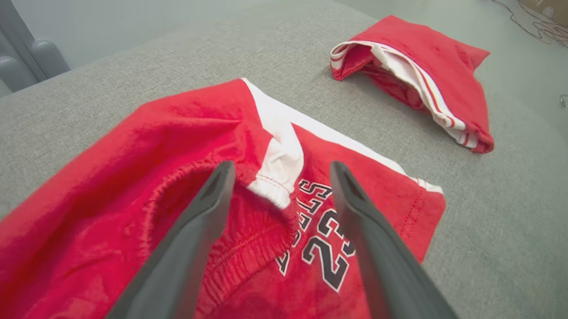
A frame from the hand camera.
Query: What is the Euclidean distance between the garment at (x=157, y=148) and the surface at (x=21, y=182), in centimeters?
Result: 9.7 cm
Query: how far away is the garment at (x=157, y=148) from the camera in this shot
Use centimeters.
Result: 12.1 cm
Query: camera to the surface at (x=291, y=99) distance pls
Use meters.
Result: 0.217 m
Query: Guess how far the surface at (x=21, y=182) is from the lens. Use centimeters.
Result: 13.2 cm
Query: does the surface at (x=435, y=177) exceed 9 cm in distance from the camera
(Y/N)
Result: Y
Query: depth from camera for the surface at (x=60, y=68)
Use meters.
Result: 0.438 m
